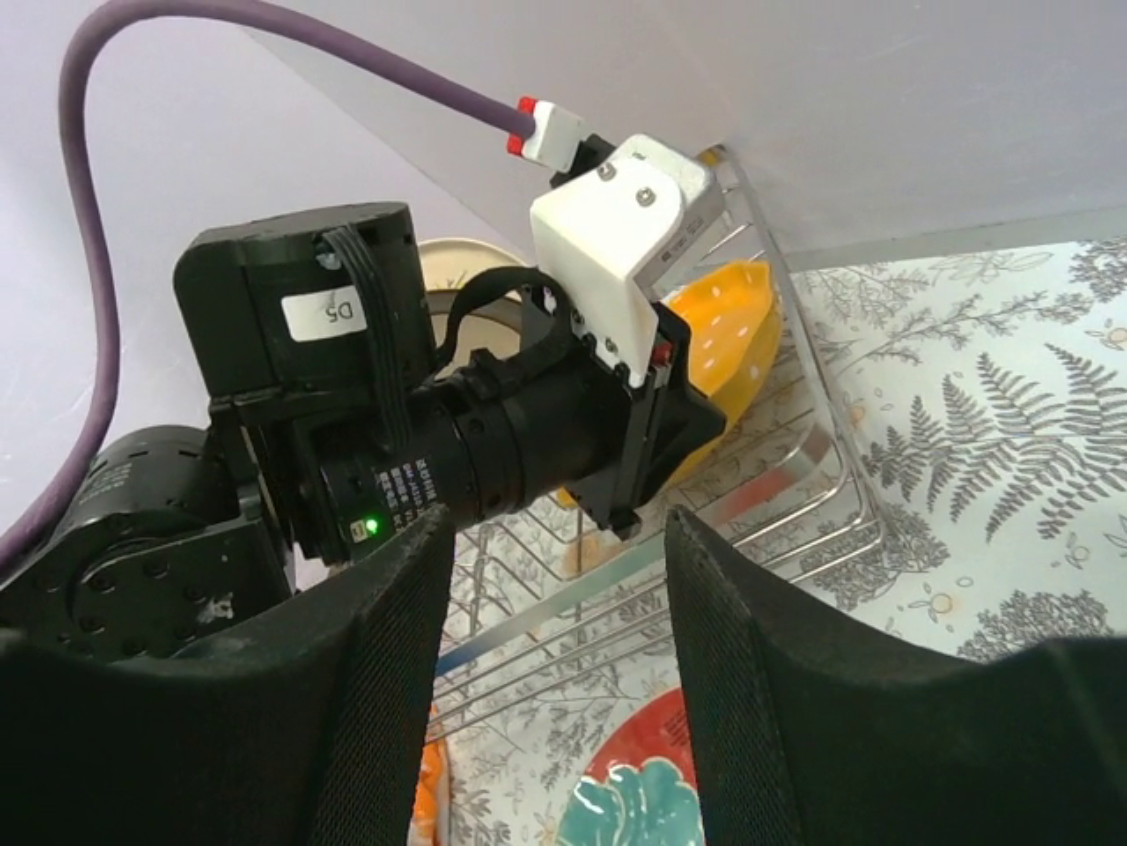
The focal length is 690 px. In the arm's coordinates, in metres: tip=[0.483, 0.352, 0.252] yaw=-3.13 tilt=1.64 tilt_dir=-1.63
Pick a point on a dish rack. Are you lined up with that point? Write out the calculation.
Dish rack: at (537, 621)
Where the gripper would land if lowered straight down: (996, 785)
Gap right in the image ≈ -0.137 m
Gap up in the image ≈ 0.082 m
Image right, in the arm's axes = (cos(yaw), sin(yaw)) = (cos(-3.13), sin(-3.13)) = (-1.000, -0.012)
Image up, in the arm's axes = (-sin(yaw), cos(yaw)) = (0.012, -1.000)
Move = gap right × image right + gap up × image up = -0.137 × (-1.000, -0.012) + 0.082 × (0.012, -1.000) = (0.138, -0.080) m
Goal = tip + move = (0.483, 0.352) + (0.138, -0.080) = (0.621, 0.272) m
Length of the move = √(0.138² + (-0.080)²) = 0.160 m
Lined up (within 0.02 m)? 0.160 ≥ 0.02, so no
